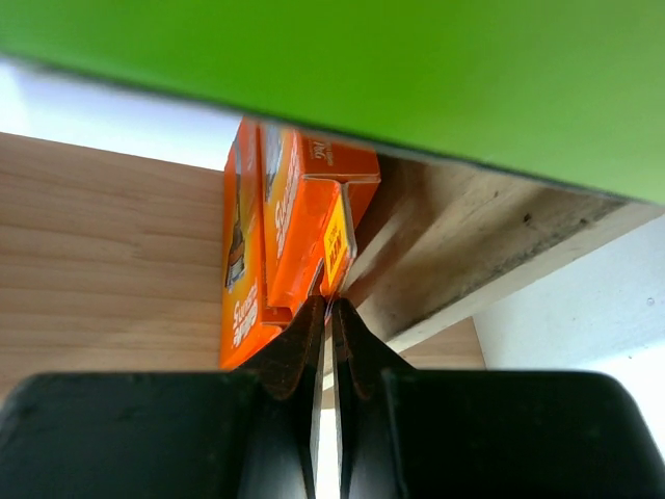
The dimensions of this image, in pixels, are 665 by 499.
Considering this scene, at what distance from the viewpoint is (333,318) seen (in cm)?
12.2

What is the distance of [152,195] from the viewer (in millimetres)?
316

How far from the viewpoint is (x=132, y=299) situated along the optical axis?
27.3 centimetres

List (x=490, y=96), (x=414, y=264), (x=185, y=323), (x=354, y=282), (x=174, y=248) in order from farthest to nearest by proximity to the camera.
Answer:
(x=174, y=248) → (x=185, y=323) → (x=354, y=282) → (x=414, y=264) → (x=490, y=96)

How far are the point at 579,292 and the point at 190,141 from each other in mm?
361

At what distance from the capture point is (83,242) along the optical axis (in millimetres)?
278

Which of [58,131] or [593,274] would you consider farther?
[58,131]

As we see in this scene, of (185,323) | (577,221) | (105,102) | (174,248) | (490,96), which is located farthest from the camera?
(105,102)

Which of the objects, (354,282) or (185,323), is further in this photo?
(185,323)

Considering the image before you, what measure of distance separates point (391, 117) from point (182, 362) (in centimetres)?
26.6

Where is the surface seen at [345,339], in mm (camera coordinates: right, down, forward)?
(4, 22, 99)

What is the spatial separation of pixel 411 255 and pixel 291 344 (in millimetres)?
58

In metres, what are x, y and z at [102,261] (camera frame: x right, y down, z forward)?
(-0.155, 0.009, 0.277)

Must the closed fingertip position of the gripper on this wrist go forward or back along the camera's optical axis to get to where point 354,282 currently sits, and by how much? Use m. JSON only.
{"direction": "forward", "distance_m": 0.021}

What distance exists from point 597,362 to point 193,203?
0.32 m

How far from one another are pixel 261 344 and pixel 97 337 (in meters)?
0.12

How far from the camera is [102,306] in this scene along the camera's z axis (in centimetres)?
26.4

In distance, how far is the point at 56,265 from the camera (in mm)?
264

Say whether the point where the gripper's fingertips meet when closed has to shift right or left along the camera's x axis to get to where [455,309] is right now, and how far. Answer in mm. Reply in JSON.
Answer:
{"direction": "right", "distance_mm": 40}

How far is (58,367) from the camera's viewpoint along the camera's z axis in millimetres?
238

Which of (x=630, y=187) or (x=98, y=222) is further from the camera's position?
(x=98, y=222)

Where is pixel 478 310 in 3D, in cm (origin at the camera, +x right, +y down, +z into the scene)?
(4.4, 1.9, 12.2)

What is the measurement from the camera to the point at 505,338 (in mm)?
356

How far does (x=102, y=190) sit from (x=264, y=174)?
15.5 cm

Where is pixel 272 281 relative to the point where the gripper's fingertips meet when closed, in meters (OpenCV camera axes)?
(-0.023, -0.004, 0.035)

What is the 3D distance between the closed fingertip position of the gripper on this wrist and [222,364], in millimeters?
148

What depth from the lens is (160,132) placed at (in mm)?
385
